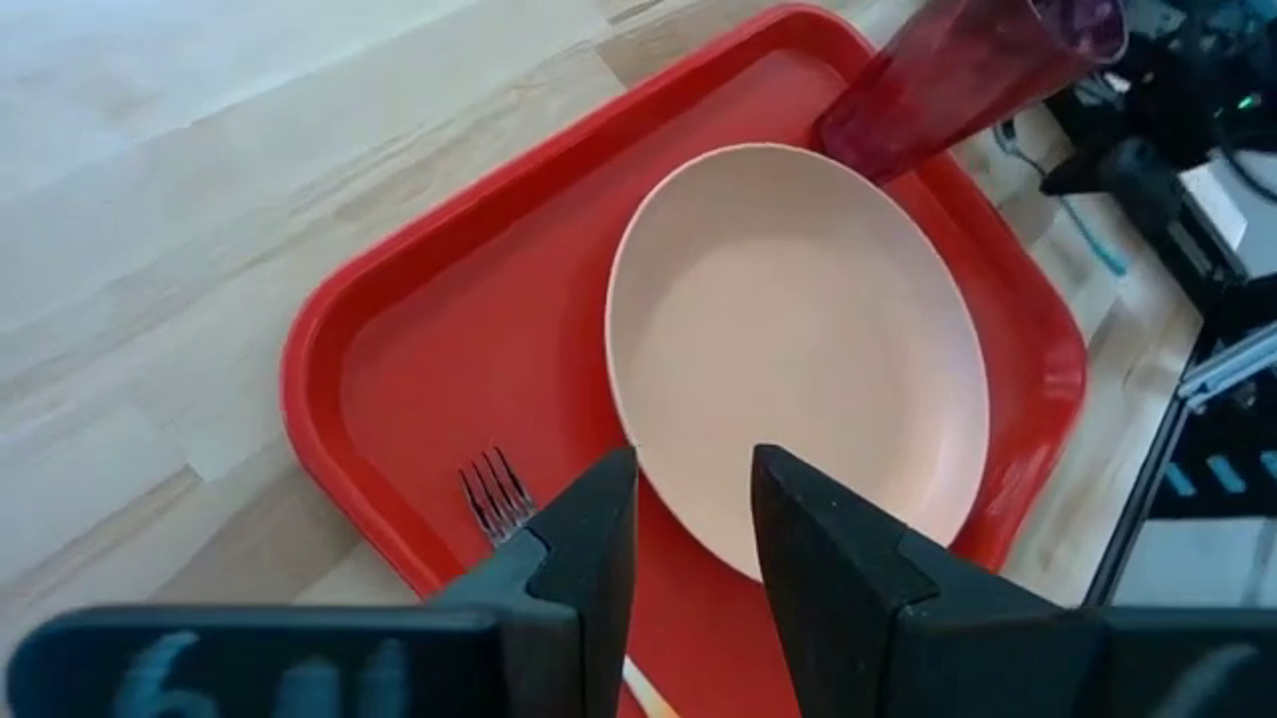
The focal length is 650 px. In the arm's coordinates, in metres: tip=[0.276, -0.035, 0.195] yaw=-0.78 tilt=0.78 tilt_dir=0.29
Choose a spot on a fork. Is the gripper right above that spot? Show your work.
Fork: pixel (503, 505)
Going straight down, the gripper lands at: (470, 538)
Offset right in the picture ≈ 0.014 m
Offset up in the picture ≈ 0.015 m
Picture right, in the arm's axes = (cos(yaw), sin(yaw)) = (cos(-0.78), sin(-0.78)) = (0.711, -0.703)
Picture up, in the arm's axes = (-sin(yaw), cos(yaw)) = (0.703, 0.711)
Move = offset right * picture right + offset up * picture up = 0.014 * (0.711, -0.703) + 0.015 * (0.703, 0.711) = (0.020, 0.001) m
New position = tip + move = (0.276, -0.035) + (0.020, 0.001) = (0.296, -0.034) m
Length of the move = sqrt(0.020^2 + 0.001^2) = 0.02002 m
Lined up (within 0.02 m)? 0.02002 >= 0.02, so no
